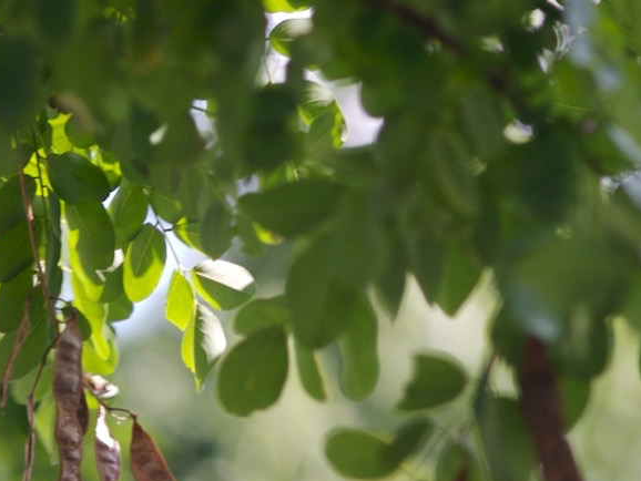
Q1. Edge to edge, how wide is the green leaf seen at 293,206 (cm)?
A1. 1.8 centimetres

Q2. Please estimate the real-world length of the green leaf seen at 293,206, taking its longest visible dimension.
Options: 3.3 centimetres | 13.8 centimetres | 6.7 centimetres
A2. 3.3 centimetres

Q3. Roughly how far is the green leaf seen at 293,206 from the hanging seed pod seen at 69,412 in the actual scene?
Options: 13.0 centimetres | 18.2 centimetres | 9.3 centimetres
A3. 13.0 centimetres

